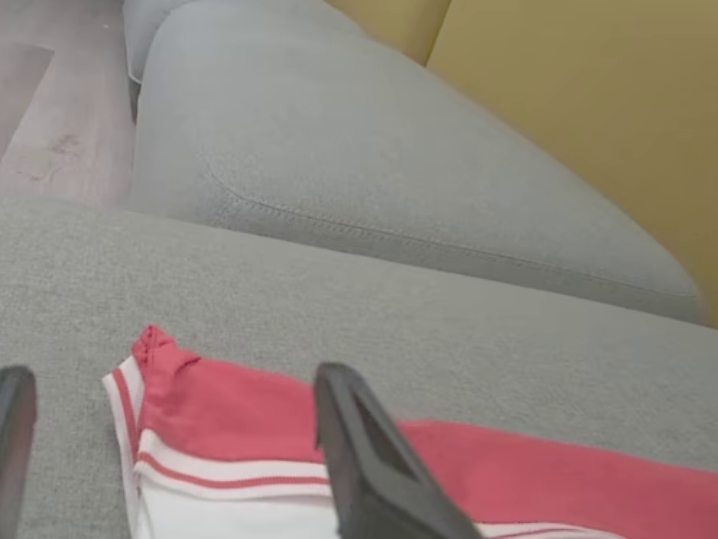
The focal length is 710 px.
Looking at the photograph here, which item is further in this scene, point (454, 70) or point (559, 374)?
point (454, 70)

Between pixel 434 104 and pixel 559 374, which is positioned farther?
pixel 434 104

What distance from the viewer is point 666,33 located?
1.07 meters

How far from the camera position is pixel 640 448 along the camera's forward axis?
35.2cm

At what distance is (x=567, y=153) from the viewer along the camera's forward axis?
3.887 ft

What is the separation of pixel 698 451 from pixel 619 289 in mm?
398

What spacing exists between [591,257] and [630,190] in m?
0.33

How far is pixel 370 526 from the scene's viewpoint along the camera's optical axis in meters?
0.08

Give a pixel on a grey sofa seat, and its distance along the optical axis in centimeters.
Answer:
(344,155), 72.9 centimeters

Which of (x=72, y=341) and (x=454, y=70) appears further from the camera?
(x=454, y=70)

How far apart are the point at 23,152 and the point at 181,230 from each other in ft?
3.72

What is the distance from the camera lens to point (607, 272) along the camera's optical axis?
75.2 cm

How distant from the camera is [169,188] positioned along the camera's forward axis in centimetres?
70.7

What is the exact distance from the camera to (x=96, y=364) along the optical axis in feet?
0.85

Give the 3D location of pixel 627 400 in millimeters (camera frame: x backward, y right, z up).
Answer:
(-393, 131, -67)

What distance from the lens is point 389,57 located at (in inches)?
55.72

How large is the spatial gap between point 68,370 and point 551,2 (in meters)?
1.26

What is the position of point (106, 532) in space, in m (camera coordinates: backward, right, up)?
(-0.196, -0.074, -0.079)
